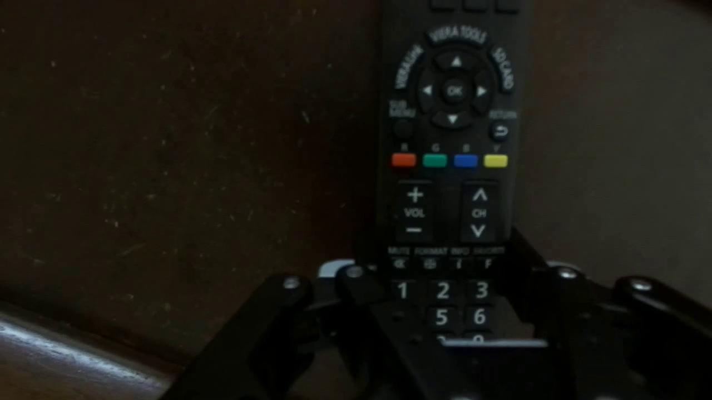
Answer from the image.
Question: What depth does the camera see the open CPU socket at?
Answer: This image doesn't seem to have an open CPU socket in it.

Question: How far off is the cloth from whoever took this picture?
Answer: I can't see the cloth here.

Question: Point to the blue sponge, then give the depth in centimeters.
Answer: I don't see the blue sponge anywhere in the frame.

